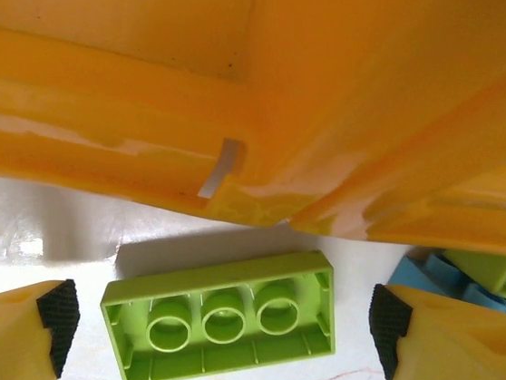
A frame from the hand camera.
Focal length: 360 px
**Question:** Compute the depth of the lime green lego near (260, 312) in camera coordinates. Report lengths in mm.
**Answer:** The camera is 103 mm from the lime green lego near (260, 312).

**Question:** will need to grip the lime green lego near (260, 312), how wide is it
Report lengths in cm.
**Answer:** Approximately 3.2 cm.

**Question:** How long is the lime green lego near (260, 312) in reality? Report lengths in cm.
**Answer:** It's 6.4 cm long.

